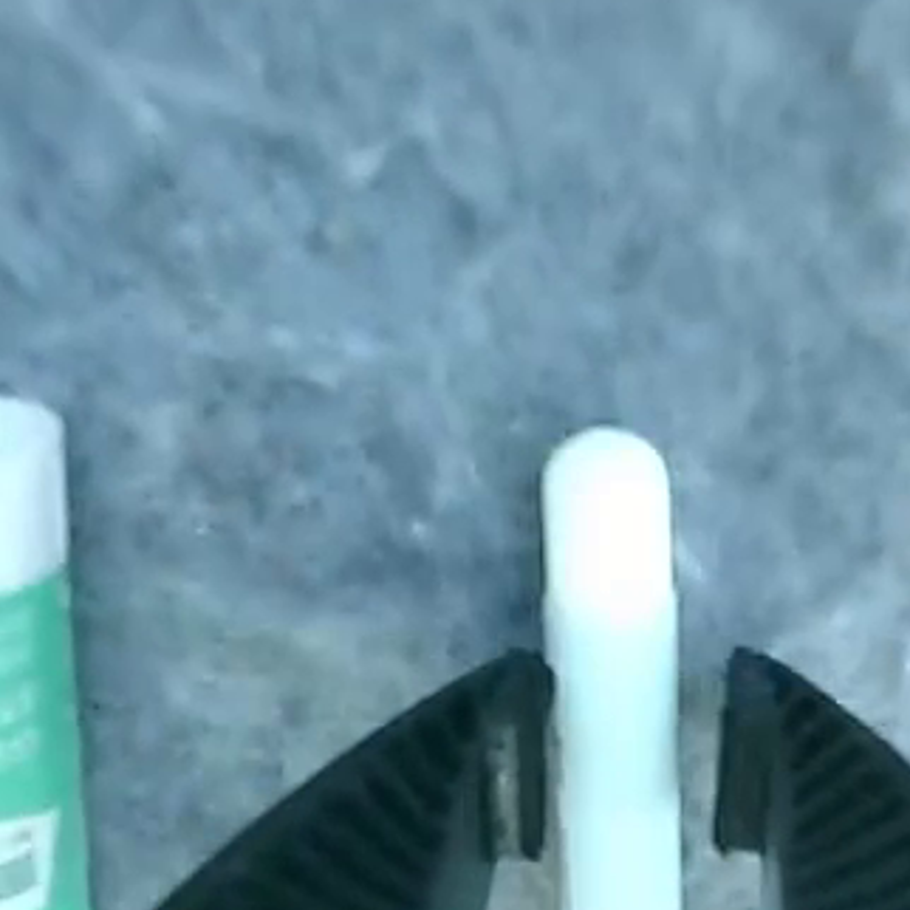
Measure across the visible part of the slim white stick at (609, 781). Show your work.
True span ≈ 1.1 cm
Edges: (555, 784), (676, 778)
Apparent span = √((676 − 555)² + (784 − 778)²) = 121 px
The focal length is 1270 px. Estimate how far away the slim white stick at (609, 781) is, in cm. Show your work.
Depth = focal length × true span ÷ apparent span = 1270 × 1.1 ÷ 121 = 11.5 cm
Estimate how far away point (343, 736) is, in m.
0.127
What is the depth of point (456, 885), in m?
0.102
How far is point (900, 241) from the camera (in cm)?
11.1
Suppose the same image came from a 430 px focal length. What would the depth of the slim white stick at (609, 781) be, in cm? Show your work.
Depth = focal length × true span ÷ apparent span = 430 × 1.1 ÷ 121 = 3.9 cm
